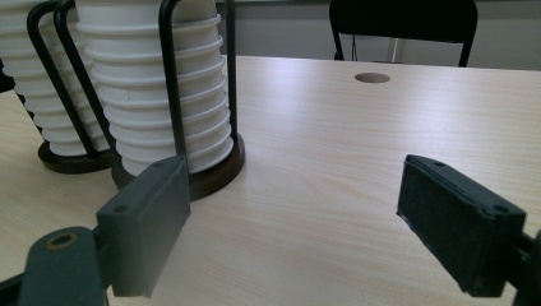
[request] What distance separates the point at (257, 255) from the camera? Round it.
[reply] Approximately 16cm.
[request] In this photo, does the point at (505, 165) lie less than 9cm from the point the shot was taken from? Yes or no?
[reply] No.
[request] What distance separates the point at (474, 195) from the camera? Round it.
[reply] Approximately 7cm.
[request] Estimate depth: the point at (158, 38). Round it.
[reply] Approximately 15cm.
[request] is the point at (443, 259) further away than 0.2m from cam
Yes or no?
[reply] No.
